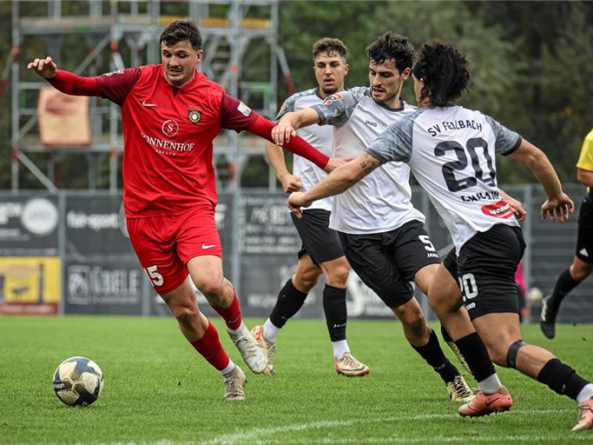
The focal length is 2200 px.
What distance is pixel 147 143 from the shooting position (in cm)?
1552

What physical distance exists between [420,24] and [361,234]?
179 feet

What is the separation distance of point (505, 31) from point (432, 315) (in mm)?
31360

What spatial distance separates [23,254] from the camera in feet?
150

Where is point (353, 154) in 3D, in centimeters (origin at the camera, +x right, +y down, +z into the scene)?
(43, -51, 1653)

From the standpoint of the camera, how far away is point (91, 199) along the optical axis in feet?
152

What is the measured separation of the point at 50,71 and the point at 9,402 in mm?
2334

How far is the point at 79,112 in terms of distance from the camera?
59.7 m

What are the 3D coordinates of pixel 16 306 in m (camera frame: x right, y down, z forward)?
(-5.79, 1.74, 45.49)

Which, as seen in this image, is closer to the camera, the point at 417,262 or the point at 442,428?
the point at 442,428

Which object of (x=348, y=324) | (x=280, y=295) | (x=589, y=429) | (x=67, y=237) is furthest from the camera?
(x=67, y=237)

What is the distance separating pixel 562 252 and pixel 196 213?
26614mm

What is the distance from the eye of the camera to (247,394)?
54.2 feet

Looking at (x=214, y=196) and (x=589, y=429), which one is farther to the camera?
(x=214, y=196)

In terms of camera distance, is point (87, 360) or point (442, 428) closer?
point (442, 428)

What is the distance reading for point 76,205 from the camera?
4640 cm

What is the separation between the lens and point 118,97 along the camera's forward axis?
15725mm

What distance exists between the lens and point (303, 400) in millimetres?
15773

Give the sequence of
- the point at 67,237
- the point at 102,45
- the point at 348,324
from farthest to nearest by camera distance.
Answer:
the point at 102,45, the point at 67,237, the point at 348,324

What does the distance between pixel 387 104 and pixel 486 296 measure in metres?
3.95

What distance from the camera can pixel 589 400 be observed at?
12.1 m

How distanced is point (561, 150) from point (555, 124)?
2.20m

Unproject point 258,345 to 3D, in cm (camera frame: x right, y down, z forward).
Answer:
(-29, 92, 1644)
